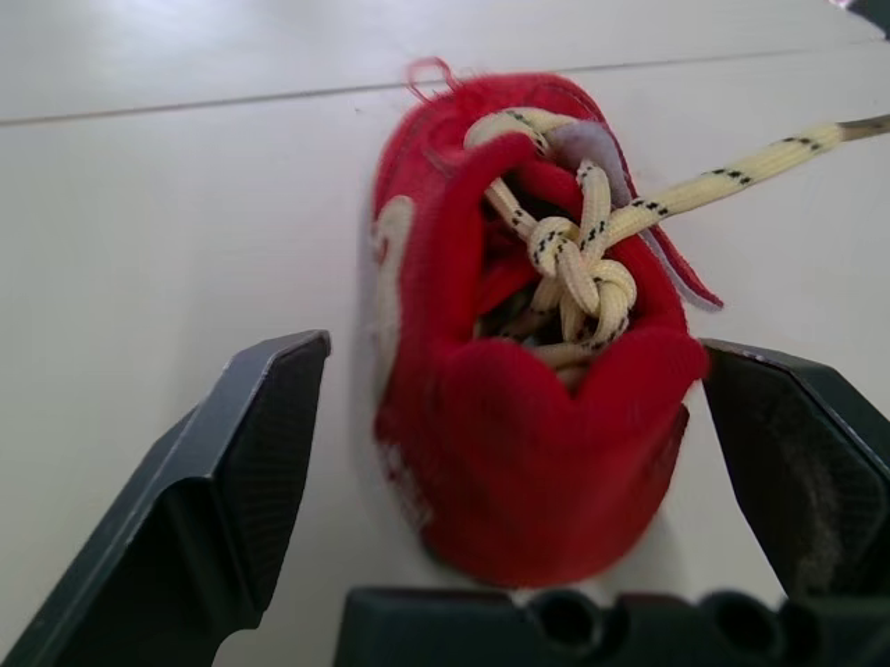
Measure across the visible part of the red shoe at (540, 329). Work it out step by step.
Physical size ≈ 5.4 cm
Endpoints: (379, 331), (686, 329)
Apparent size = √((686 − 379)² + (331 − 329)²) = 307 px
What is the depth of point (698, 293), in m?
0.14
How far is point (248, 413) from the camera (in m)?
0.07
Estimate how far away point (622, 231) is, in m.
0.10
